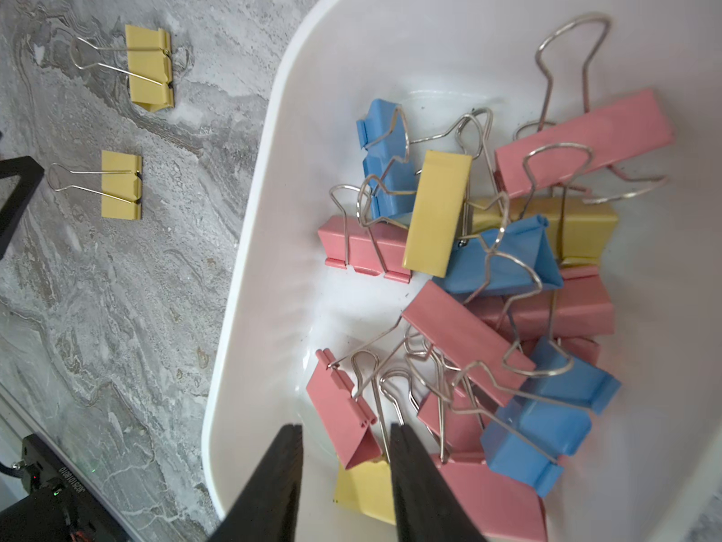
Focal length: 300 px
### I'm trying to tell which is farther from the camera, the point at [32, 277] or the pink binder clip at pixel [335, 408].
My answer is the point at [32, 277].

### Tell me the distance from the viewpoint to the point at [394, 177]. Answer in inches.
It's roughly 5.8 inches from the lens.

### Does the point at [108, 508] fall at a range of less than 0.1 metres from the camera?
no

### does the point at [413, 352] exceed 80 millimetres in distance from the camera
yes

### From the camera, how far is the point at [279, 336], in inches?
The depth is 6.7 inches.

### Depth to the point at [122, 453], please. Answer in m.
About 0.293 metres from the camera.

